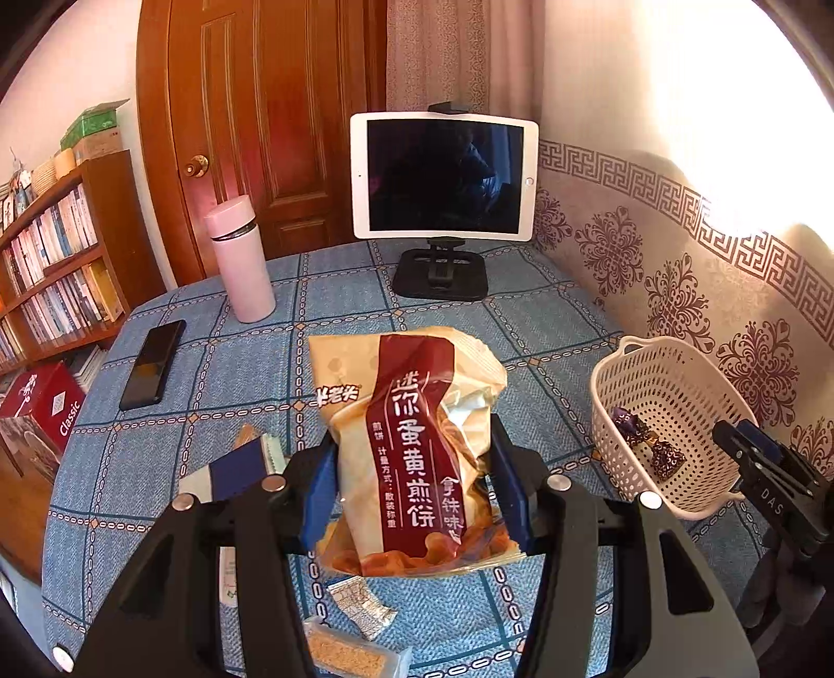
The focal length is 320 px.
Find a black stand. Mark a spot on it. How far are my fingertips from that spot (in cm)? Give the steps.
Where the fingertips would meet: at (413, 425), depth ≈ 13.1 cm
Black stand: at (444, 274), depth ≈ 44.4 cm
Ahead = object depth − fingertip depth = 44.4 − 13.1 = 31.3 cm
Right of the fingertips ≈ 4.3 cm
Down from the fingertips ≈ -13.0 cm
Total distance = √(ahead² + right² + down²) = √(31.3² + 4.3² + (-13.0)²) = 34.2 cm
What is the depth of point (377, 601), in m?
0.16
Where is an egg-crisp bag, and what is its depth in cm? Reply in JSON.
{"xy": [404, 401], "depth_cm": 9.7}
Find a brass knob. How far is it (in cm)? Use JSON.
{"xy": [198, 166], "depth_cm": 70.2}
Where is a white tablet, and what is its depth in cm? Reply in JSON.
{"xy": [427, 175], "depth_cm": 36.2}
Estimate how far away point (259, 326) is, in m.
0.40
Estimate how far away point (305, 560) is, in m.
0.18
